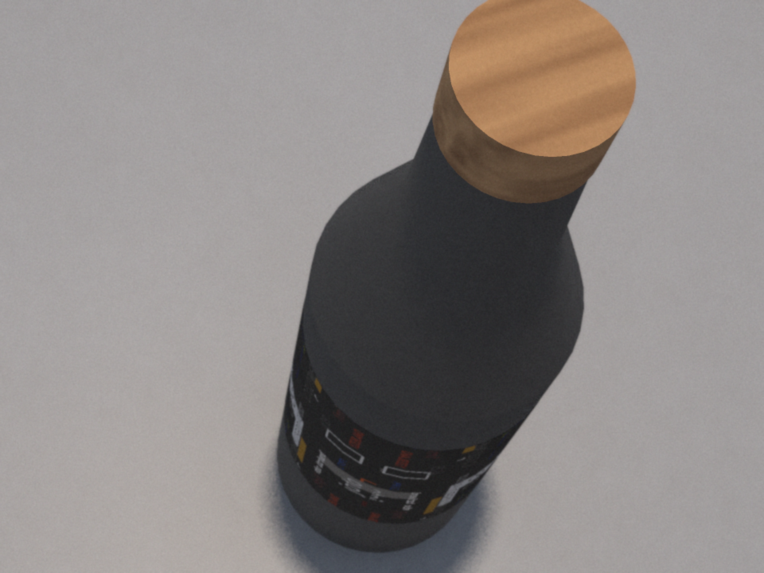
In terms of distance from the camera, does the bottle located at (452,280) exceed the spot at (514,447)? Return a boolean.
false
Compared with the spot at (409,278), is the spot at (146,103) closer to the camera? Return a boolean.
false
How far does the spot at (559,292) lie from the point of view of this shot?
0.289 metres
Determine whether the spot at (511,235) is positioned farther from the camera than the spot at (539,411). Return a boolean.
false
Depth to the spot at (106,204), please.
0.462 metres
